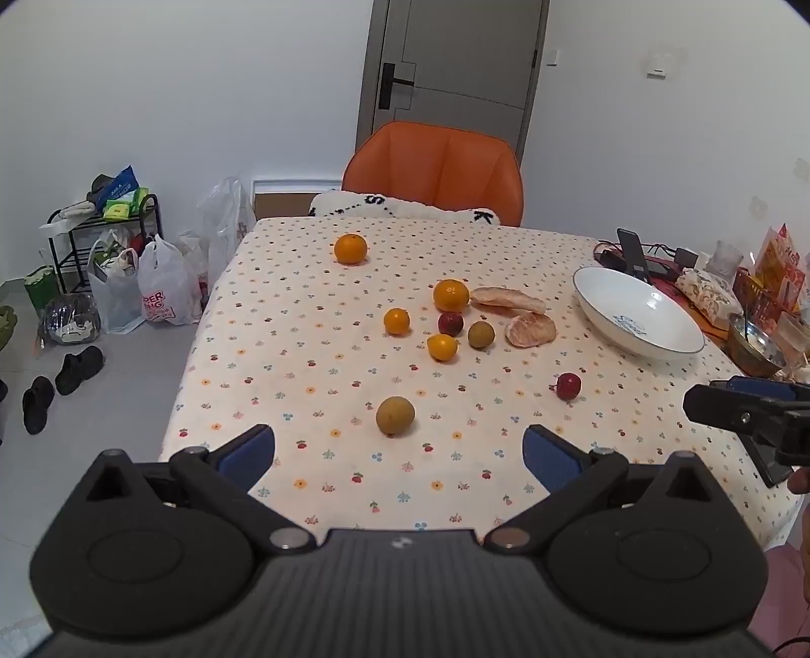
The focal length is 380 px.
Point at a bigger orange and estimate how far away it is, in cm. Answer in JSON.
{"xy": [350, 247], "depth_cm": 46.4}
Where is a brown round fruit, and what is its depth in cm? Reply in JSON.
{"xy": [395, 412], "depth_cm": 26.0}
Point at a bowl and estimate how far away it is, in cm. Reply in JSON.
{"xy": [631, 312], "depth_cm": 47.1}
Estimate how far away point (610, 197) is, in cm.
123.3
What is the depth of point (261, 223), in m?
0.57
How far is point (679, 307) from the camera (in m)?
0.45
